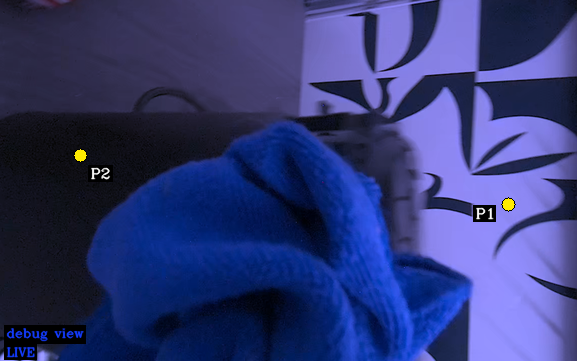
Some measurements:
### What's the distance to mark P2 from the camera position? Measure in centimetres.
About 15.5 cm

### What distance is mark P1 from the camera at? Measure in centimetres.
About 56.2 cm

